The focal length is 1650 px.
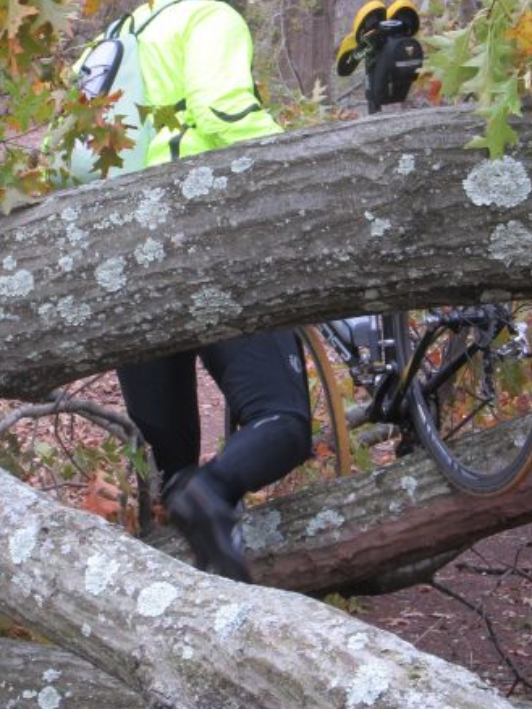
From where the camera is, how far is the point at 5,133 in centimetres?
414

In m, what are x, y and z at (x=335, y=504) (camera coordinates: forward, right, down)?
(5.04, 0.21, 0.45)

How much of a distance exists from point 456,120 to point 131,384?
1470 millimetres

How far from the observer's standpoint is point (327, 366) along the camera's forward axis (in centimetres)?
577

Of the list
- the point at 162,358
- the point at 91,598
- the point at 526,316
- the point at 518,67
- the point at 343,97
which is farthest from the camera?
the point at 343,97

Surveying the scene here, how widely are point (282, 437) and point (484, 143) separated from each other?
4.32 feet

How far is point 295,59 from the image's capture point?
15633 mm

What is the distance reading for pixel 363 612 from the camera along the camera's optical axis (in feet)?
21.5

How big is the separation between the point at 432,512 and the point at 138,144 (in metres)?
1.51

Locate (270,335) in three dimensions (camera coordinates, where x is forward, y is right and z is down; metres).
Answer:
(4.58, 0.01, -0.05)

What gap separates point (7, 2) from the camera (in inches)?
145

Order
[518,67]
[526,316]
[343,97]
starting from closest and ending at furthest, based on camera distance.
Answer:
[518,67] → [526,316] → [343,97]

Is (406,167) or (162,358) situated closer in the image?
(406,167)

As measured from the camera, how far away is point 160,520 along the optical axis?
5.09m

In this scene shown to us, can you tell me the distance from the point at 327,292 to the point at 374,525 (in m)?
1.61

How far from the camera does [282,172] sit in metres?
3.60

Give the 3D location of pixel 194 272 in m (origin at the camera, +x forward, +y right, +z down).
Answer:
(3.62, -0.16, -0.18)

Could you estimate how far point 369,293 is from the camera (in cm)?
356

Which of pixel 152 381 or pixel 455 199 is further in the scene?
pixel 152 381

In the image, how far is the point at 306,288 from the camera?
357 cm

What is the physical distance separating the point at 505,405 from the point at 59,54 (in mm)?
2654

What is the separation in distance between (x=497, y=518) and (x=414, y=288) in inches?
70.5

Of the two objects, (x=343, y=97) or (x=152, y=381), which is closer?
(x=152, y=381)
